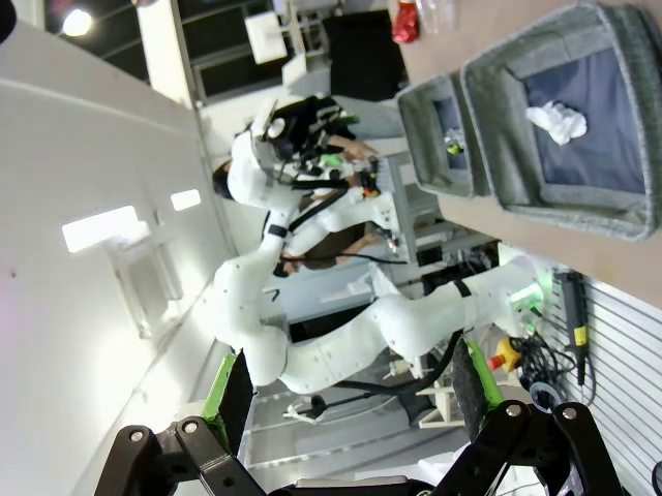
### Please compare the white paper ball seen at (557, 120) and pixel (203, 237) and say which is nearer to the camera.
The white paper ball seen at (557, 120) is closest.

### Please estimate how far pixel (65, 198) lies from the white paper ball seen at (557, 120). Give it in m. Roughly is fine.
I'd say 2.4m.

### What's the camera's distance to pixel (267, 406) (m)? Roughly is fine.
It's 4.9m away.

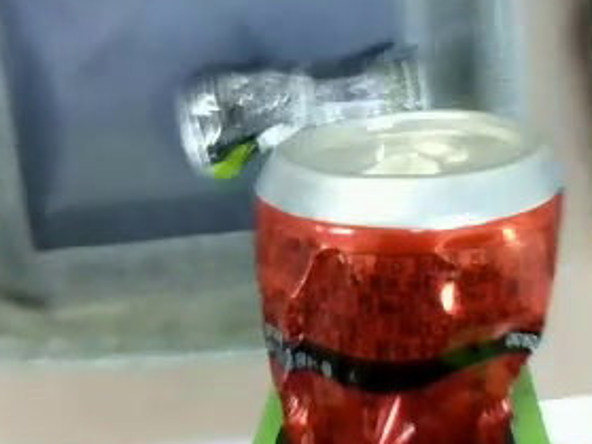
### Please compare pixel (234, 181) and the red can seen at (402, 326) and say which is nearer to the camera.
The red can seen at (402, 326) is closest.

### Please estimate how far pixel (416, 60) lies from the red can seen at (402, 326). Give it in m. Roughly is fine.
I'd say 0.3m.

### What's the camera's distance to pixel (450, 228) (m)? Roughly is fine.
It's 0.1m away.

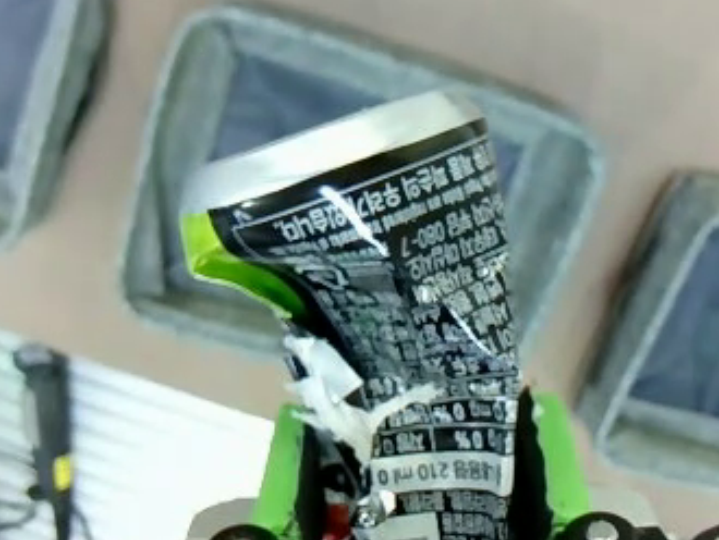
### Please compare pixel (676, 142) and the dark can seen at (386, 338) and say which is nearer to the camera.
The dark can seen at (386, 338) is closest.

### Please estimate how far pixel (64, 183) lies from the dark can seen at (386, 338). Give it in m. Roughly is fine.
I'd say 0.5m.

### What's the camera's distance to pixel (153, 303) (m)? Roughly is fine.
It's 0.5m away.

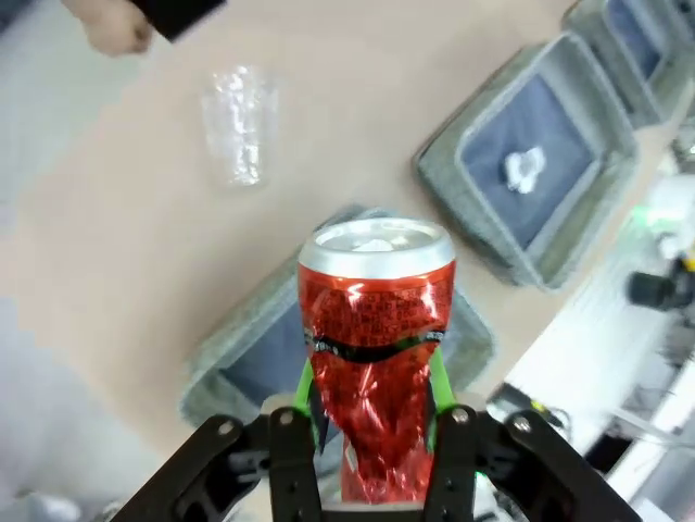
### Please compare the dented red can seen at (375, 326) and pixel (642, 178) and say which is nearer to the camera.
The dented red can seen at (375, 326) is closest.

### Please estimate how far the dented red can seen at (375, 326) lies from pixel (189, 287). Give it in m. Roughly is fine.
I'd say 0.3m.

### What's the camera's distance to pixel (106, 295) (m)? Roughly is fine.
It's 0.4m away.

